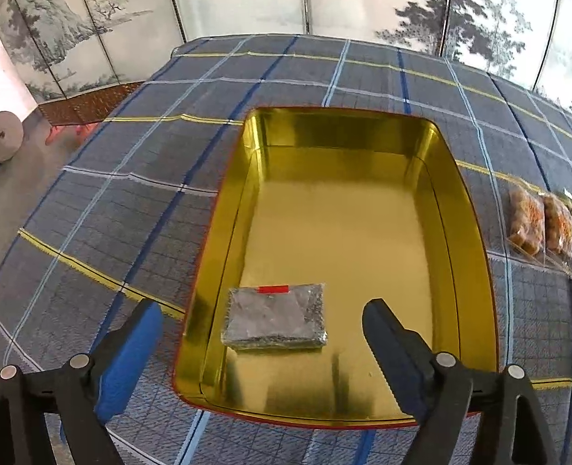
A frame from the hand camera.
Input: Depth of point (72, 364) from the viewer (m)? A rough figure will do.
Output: 0.06
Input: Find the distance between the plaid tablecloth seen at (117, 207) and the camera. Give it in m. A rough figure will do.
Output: 0.24
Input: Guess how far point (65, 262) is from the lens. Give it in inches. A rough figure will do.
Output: 8
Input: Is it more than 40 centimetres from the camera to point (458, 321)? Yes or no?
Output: no
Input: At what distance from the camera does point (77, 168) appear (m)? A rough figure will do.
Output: 0.29
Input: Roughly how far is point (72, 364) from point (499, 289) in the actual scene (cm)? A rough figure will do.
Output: 27
